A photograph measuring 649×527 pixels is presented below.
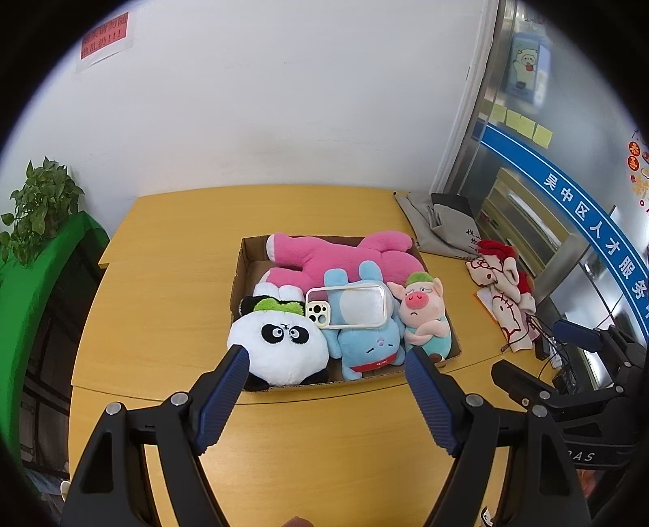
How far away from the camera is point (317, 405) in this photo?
435mm

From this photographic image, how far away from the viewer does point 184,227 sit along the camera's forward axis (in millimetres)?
700

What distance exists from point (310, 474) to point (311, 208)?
2.470ft

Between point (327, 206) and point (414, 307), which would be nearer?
point (414, 307)

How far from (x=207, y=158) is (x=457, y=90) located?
0.935 m

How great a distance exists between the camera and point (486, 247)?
2.199ft

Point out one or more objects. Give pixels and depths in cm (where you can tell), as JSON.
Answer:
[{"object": "panda plush", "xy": [280, 343], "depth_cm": 38.3}, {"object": "shallow cardboard box", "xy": [236, 280]}, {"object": "pig plush", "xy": [424, 317], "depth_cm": 43.8}, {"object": "blue plush", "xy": [368, 343], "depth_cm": 42.3}, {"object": "green stand", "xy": [36, 266]}, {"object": "grey cloth bag", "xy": [439, 221], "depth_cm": 76.0}]

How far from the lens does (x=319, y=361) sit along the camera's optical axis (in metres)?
0.407

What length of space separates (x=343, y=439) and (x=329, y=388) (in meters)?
0.110

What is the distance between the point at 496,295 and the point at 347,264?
1.571 feet

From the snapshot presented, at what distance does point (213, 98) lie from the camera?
0.610 meters

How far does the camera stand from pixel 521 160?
577 mm

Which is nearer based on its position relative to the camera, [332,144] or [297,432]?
[297,432]

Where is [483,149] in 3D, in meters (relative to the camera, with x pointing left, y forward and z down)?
(-0.622, 0.733, -0.484)

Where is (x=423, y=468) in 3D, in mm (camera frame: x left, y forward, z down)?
(-199, 353, 386)

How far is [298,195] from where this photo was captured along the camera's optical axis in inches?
34.02

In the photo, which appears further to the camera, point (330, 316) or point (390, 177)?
point (390, 177)

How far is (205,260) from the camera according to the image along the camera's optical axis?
2.060 feet
